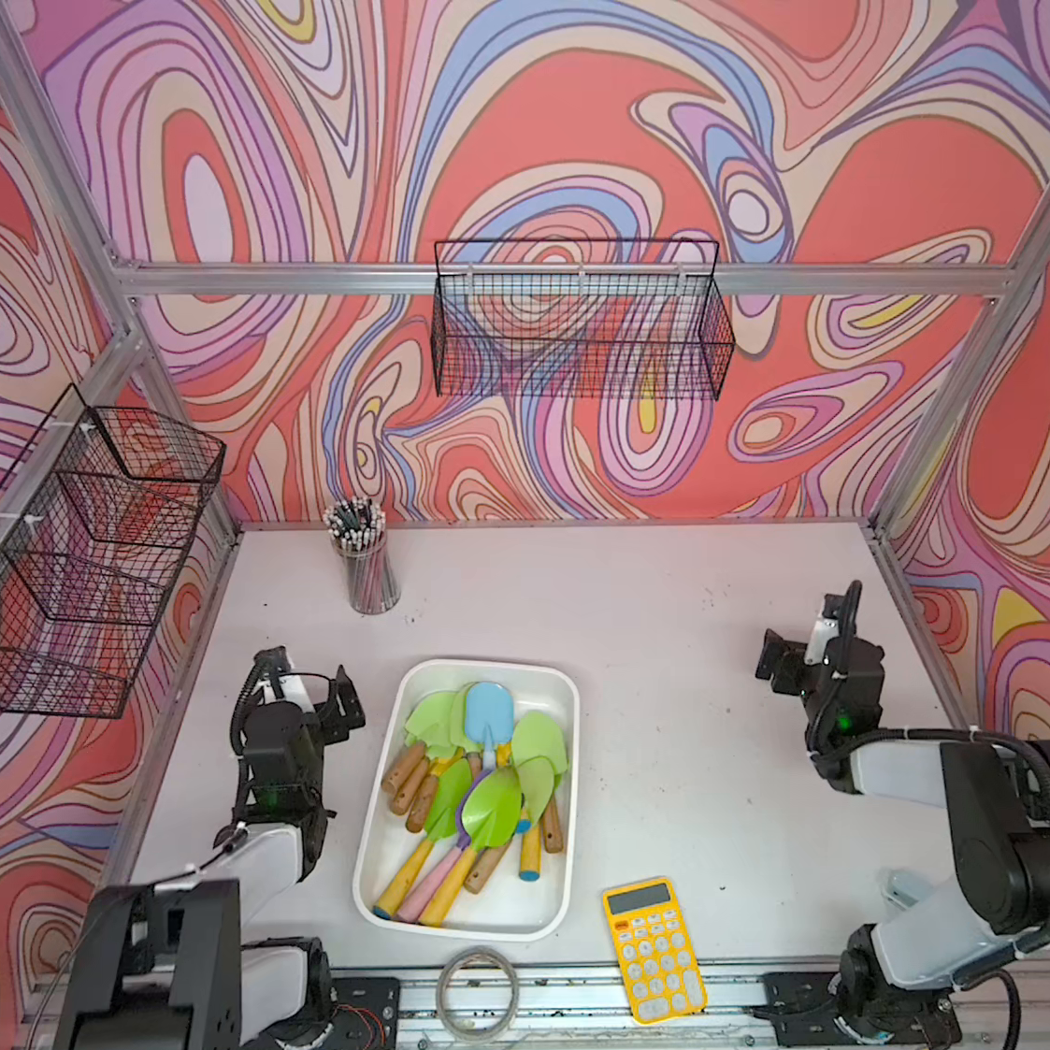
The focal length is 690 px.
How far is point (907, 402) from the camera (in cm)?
108.7
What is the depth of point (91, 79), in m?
0.751
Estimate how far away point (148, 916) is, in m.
0.471
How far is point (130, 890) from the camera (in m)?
0.456
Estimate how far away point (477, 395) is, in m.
1.074
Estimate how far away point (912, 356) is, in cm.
102.2
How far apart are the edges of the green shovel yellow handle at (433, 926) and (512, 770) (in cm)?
19.7
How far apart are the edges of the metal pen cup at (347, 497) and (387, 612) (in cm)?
19.5
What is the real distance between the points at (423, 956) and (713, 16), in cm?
108.6
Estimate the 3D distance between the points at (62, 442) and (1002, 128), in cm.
114.6
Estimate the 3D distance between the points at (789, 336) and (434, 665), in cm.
70.1
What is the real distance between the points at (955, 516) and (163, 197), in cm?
119.8
